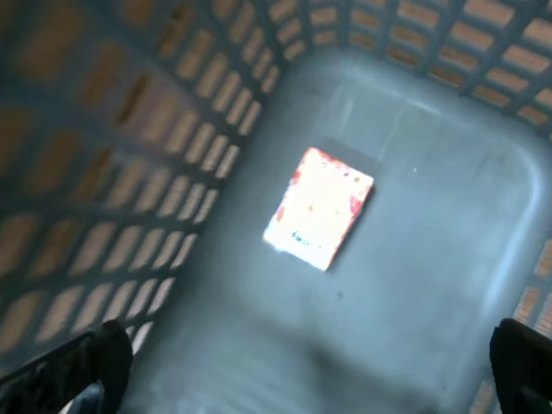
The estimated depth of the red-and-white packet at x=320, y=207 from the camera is 9.5 inches.
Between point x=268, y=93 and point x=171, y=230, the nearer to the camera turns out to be point x=171, y=230.
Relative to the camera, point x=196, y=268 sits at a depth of 11.7 inches.
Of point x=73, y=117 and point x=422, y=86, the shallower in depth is point x=73, y=117.
